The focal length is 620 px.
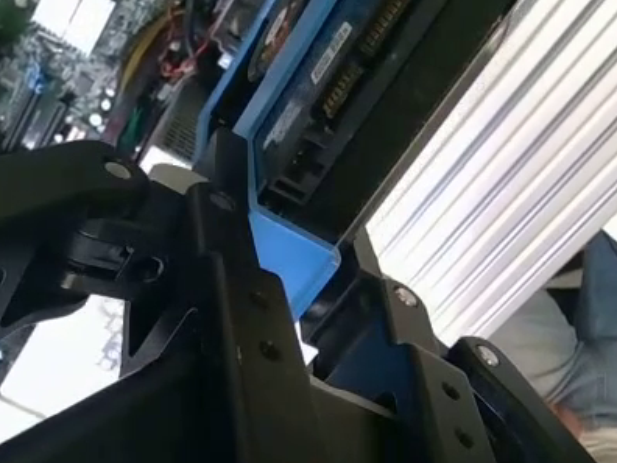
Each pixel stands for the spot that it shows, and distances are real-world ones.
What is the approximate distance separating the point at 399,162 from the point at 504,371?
0.04m

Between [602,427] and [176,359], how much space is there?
2.925ft

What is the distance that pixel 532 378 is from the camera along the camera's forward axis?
0.87 metres

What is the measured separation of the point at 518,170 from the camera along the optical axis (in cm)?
50.6

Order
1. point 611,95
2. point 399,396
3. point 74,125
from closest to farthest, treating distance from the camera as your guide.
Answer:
1. point 399,396
2. point 74,125
3. point 611,95

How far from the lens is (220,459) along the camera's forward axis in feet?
0.22

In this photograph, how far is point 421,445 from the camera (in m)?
0.08

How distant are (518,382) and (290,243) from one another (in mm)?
47

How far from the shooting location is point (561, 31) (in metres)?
0.45

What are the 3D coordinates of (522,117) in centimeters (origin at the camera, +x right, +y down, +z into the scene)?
(16.4, -8.8, 48.4)

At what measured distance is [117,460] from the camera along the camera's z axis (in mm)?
65

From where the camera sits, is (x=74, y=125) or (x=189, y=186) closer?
(x=189, y=186)

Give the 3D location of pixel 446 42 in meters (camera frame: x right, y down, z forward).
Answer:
(0.025, -0.035, 0.115)

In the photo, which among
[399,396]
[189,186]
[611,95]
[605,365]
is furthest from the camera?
[605,365]

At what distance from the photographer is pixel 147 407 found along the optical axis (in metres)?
0.07

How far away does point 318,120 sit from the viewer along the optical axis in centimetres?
12.0

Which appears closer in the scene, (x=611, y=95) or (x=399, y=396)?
(x=399, y=396)

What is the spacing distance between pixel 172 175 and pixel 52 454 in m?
0.07

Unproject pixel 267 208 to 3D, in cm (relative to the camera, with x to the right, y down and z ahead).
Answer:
(-0.8, -0.5, 12.2)

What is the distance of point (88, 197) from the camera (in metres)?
0.10

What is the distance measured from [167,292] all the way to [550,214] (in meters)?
0.48

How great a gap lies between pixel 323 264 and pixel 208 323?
4.1 centimetres

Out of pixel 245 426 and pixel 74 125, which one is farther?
pixel 74 125
